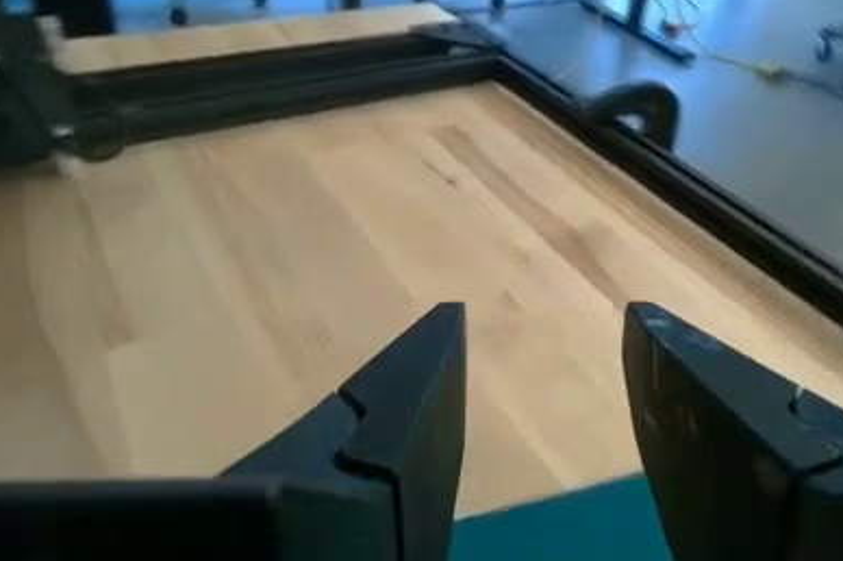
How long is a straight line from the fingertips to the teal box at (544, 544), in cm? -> 10
